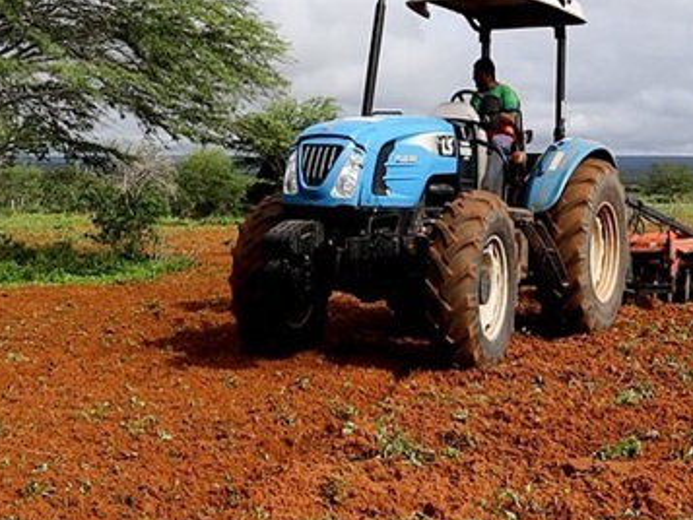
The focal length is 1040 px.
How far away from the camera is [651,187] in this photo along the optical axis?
7131cm

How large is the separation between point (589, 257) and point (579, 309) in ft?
1.36

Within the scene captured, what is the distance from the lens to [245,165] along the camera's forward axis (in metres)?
38.0

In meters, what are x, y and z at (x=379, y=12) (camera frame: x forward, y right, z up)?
(7.27, 0.23, 1.73)

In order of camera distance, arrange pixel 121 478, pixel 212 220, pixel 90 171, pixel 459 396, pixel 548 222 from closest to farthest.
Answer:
pixel 121 478 → pixel 459 396 → pixel 548 222 → pixel 90 171 → pixel 212 220

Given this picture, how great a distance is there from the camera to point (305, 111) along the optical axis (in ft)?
105

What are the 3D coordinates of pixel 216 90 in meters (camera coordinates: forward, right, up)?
(15.42, -1.90, 2.49)

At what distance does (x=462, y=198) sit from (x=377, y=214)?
0.57 meters

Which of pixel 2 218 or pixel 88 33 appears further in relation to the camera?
pixel 2 218

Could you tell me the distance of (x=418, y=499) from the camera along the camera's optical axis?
441 centimetres

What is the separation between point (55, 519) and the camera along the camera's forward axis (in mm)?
4610

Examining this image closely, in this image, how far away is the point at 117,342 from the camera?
8.52 metres

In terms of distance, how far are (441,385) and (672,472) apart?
2.10 meters

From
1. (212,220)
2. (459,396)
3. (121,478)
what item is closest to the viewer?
(121,478)

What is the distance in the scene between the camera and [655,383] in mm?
6234

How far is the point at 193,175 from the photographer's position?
134ft

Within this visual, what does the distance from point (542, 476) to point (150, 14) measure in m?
11.6

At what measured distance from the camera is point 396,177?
689 centimetres

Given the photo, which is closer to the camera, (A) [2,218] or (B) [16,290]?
(B) [16,290]

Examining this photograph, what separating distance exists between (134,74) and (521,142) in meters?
7.63

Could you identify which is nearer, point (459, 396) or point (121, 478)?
point (121, 478)

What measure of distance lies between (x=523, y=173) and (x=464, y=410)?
3.06 m

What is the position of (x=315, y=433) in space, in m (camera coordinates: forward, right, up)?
(5.65, -0.16, -0.93)
